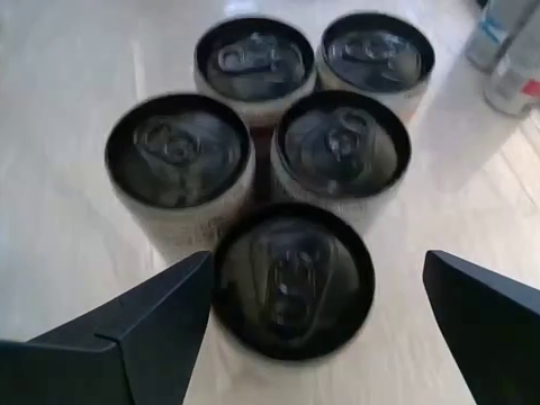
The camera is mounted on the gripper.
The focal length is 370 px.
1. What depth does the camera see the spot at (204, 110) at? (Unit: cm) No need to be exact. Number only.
16
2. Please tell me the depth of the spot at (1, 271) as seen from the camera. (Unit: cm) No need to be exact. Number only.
28
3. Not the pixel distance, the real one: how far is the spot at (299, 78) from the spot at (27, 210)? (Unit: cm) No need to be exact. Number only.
26
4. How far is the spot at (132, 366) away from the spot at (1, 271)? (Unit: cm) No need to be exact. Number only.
28
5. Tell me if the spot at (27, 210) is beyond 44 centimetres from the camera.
No.
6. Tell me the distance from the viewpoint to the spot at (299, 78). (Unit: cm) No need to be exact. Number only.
16
